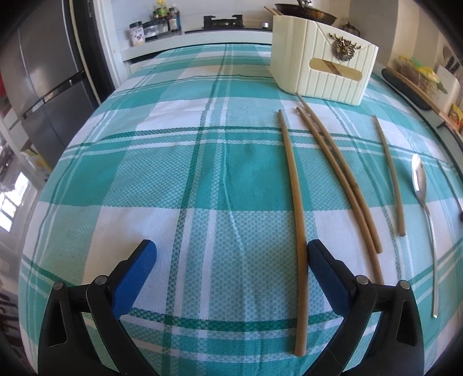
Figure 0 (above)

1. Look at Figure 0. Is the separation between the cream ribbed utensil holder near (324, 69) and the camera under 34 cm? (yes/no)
yes
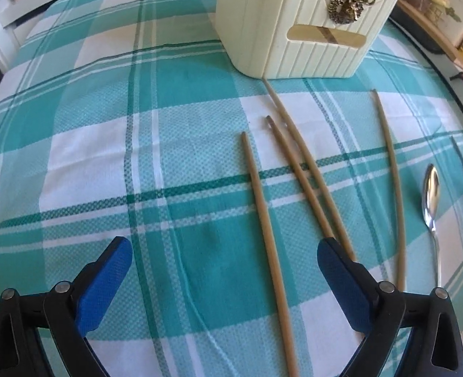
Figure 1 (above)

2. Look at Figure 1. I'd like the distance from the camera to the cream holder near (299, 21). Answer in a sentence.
From the lens, the cream holder near (299, 21) is about 13.9 cm away.
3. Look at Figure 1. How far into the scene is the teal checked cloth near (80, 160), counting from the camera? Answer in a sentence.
Relative to the camera, the teal checked cloth near (80, 160) sits at a depth of 15.0 cm.
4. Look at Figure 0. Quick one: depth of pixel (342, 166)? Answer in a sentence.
The camera is separated from pixel (342, 166) by 14.9 cm.
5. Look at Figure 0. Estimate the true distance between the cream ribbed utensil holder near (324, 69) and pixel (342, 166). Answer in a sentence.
From the cream ribbed utensil holder near (324, 69) to pixel (342, 166) it is 16.1 cm.
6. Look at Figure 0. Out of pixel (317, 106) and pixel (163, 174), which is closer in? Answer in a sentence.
Of pixel (317, 106) and pixel (163, 174), the one in front from the camera's view is pixel (163, 174).
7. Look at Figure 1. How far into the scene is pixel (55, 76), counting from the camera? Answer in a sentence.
The depth of pixel (55, 76) is 18.0 cm.
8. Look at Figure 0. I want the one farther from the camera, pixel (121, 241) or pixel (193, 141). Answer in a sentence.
Between pixel (193, 141) and pixel (121, 241), the one that lies farther from the camera is pixel (193, 141).
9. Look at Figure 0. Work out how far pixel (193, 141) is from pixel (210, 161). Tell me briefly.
Straight-line distance, pixel (193, 141) to pixel (210, 161): 3.6 cm.
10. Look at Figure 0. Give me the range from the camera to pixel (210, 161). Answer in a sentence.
From where the picture was taken, pixel (210, 161) is about 15.4 cm away.
